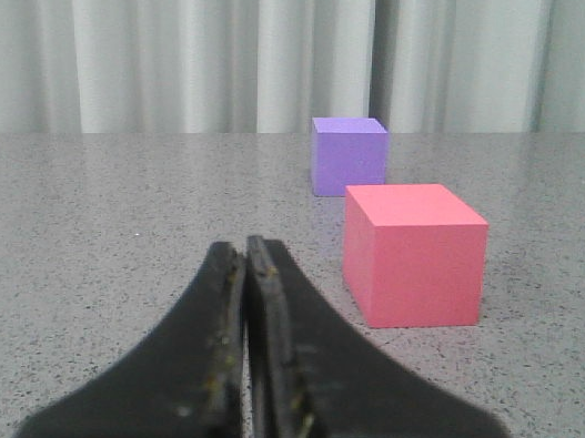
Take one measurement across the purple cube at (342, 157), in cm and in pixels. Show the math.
Physical size ≈ 6.5 cm
Opposite edges: (312, 157), (386, 157)
Size in pixels = 386 - 312 = 74 px
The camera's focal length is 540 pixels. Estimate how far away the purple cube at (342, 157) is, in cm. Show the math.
Distance from the camera = focal length × physical size / size in pixels = 540 × 6.5 / 74 = 47.4 cm
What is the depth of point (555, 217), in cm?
44.3
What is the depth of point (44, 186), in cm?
52.4
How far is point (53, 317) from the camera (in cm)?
31.0
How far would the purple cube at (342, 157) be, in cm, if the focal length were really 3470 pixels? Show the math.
Distance from the camera = focal length × physical size / size in pixels = 3470 × 6.5 / 74 = 304.8 cm
